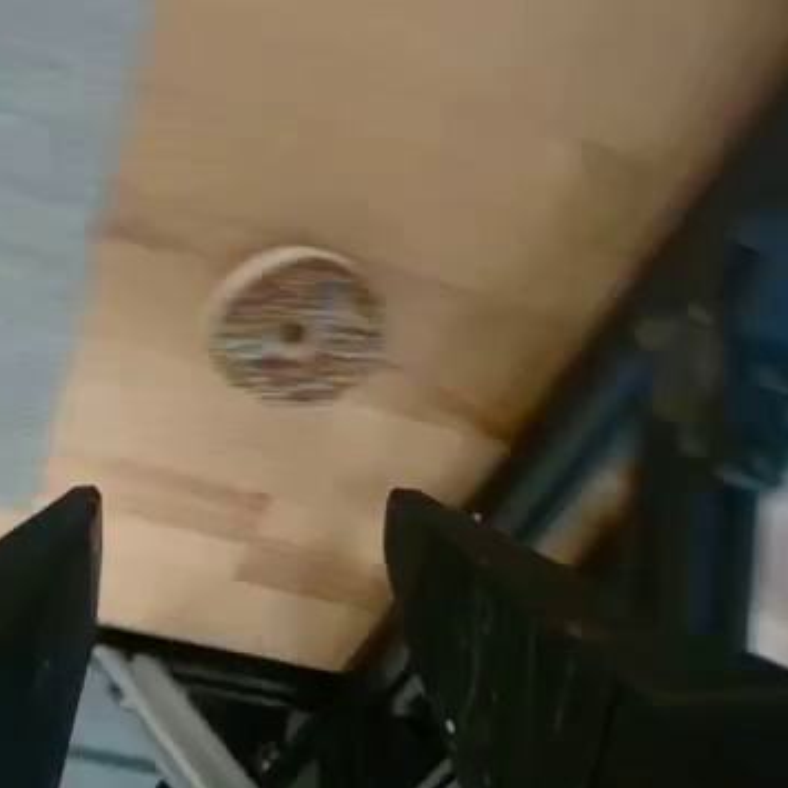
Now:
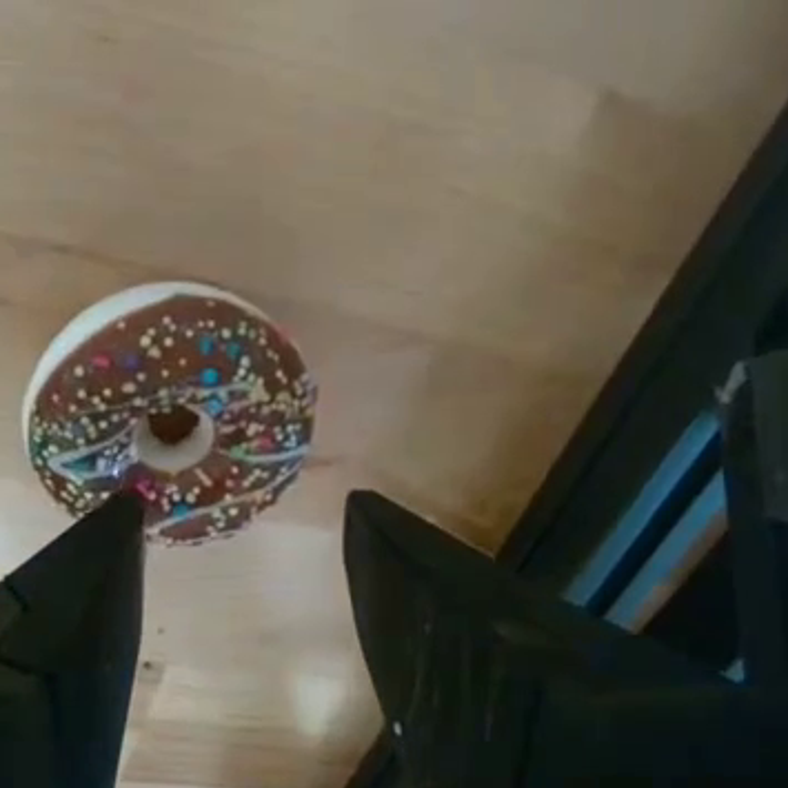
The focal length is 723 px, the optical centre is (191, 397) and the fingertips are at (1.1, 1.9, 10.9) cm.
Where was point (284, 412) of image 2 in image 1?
[366, 329]
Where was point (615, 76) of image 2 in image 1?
[593, 133]
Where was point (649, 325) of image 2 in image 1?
[612, 290]
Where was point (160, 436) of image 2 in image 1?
[287, 336]
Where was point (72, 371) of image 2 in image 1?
[235, 296]
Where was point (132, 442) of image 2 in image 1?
[269, 339]
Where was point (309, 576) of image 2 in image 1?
[378, 442]
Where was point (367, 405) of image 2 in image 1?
[423, 329]
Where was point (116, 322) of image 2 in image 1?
[272, 268]
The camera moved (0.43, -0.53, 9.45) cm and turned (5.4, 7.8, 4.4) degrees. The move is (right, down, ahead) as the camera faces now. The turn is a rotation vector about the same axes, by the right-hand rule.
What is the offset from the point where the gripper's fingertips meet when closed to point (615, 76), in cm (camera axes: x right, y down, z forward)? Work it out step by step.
Match in image 1: (593, 133)
Lens distortion: small
With the camera's turn undone = (593, 133) rotated by (-5.4, -7.8, -4.4) degrees = (446, 197)
Disparity in x = 446 - 615 = -169 px
Pixels from centre = 446 - 191 = 255 px
Depth = (focal length · move right - pixels from centre · move ahead) / disparity = (723 · 0.43 - 255 · 9.45) / (-169) = (310.89 - 2409.75) / (-169) = -2098.86 / (-169) = 12.4 cm
Right of the camera ≈ 7.4 cm
Down from the camera ≈ -5.6 cm
From the fingertips = (right, down, depth) - fingertips = (7.4, -5.6, 12.4) - (1.1, 1.9, 10.9) = (6.3, -7.5, 1.5) cm
Would closing now pinch that exact spot? no
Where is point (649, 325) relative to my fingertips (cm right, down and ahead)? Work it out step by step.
Match in image 1: (612, 290)
Lens distortion: small
With the camera's turn undone = (612, 290) rotated by (-5.4, -7.8, -4.4) degrees = (480, 338)
Disparity in x = 480 - 649 = -169 px
Pixels from centre = 480 - 191 = 289 px
Depth = (focal length · move right - pixels from centre · move ahead) / disparity = (723 · 0.43 - 289 · 9.45) / (-169) = (310.89 - 2731.05) / (-169) = -2420.16 / (-169) = 14.3 cm
Right of the camera = (x - centre x) · depth / focal length = (649 - 191) · 14.3 / 723 = 9.1 cm
Down from the camera = (y - centre y) · depth / focal length = (325 - 397) · 14.3 / 723 = -1.4 cm
From the fingertips = (right, down, depth) - fingertips = (9.1, -1.4, 14.3) - (1.1, 1.9, 10.9) = (8.0, -3.3, 3.4) cm
Would closing now pinch that exact spot? no
